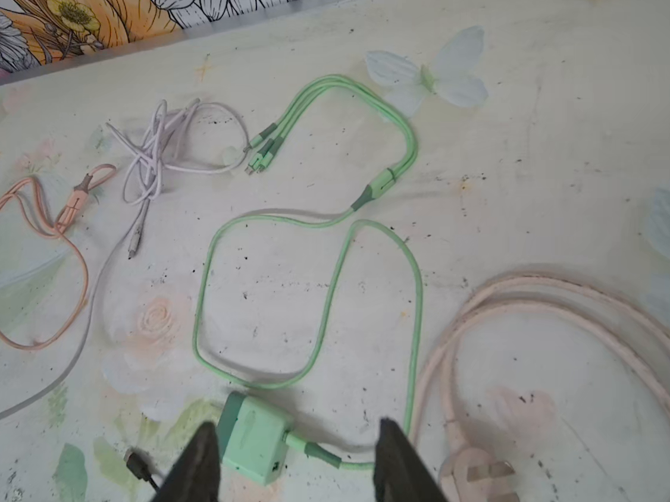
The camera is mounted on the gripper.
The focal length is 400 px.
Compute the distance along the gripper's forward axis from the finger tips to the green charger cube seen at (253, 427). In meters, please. 0.114 m
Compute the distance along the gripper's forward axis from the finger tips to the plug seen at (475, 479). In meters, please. 0.065 m
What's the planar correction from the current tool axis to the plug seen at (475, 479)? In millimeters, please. 96 mm right, 122 mm down
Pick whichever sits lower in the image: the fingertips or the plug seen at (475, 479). The plug seen at (475, 479)
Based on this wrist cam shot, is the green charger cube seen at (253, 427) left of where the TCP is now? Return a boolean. True
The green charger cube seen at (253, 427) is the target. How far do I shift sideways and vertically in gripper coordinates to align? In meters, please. 0.025 m left, 0.147 m down
